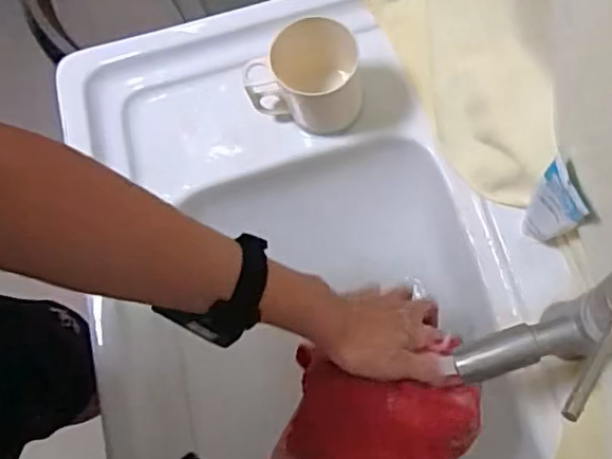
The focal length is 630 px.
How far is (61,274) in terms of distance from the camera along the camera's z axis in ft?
1.31

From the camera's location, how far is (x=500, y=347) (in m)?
0.46

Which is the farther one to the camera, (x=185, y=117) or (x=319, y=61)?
(x=185, y=117)

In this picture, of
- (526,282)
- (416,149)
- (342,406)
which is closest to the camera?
(342,406)

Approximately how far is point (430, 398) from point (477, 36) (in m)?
0.33

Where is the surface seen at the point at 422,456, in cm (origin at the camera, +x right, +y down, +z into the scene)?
(9.3, 17.6, 50.9)

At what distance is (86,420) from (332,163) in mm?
513

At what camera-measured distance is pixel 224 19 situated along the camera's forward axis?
661mm

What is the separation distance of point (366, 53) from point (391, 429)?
1.247ft

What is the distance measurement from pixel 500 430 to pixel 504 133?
0.28 metres

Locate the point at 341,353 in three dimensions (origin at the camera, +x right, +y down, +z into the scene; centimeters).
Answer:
(2.9, 9.1, 48.0)

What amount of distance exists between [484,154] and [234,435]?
369 millimetres

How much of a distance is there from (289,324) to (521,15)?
1.081 feet

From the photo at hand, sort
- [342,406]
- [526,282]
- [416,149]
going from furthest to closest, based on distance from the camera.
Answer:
[416,149], [526,282], [342,406]

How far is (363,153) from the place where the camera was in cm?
65.0

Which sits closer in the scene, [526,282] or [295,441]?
[295,441]

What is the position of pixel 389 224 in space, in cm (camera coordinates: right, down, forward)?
(9.1, -0.6, 66.8)

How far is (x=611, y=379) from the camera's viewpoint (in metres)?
0.48

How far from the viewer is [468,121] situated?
0.60 metres

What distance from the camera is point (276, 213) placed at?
2.207 feet

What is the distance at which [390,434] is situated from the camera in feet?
1.64

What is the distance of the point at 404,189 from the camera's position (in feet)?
2.15
